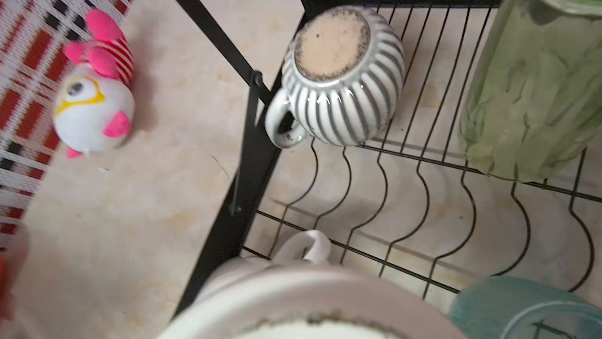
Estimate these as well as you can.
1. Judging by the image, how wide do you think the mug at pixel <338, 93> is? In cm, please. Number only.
9.6
